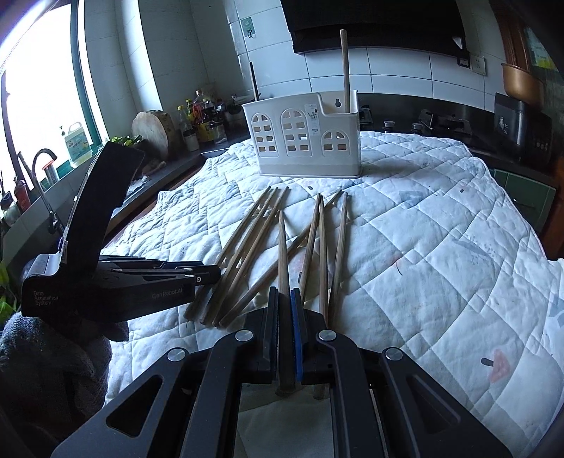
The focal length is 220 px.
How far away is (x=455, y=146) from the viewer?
398 millimetres

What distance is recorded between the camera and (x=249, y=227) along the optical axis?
26.8cm

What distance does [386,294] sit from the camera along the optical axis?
16.0cm

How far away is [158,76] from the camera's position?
749 mm

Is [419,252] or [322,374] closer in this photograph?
[322,374]

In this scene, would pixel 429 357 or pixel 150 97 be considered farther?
pixel 150 97

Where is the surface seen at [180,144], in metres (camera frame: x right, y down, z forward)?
(-0.484, -0.458, 0.892)

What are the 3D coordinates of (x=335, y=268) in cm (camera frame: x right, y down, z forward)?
(4.9, 2.5, 19.1)

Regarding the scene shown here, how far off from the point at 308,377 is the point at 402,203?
25.8 cm

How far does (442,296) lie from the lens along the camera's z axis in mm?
142

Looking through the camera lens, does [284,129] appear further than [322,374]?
Yes

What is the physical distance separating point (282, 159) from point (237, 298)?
0.258 m

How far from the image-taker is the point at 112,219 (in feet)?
1.733

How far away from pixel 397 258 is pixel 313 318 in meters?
0.133

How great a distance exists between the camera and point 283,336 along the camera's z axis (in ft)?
0.344

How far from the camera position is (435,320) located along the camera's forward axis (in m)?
0.129

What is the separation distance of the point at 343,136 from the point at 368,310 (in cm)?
25.1
